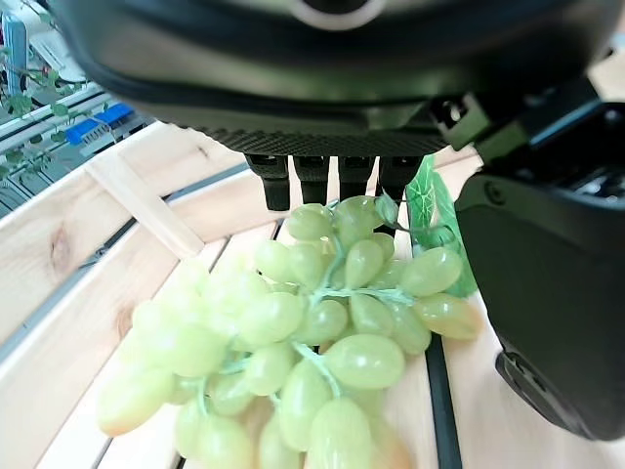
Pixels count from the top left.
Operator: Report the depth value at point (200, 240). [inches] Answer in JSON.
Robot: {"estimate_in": 12.9}
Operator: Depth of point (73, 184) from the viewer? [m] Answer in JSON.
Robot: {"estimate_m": 0.273}
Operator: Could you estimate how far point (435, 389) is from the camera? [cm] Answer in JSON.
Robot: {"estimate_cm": 11.9}
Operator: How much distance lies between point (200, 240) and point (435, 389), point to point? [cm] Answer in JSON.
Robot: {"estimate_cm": 28.4}
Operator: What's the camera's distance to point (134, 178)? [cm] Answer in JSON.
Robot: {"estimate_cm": 28.7}
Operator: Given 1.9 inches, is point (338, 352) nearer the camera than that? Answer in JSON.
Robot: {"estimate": false}
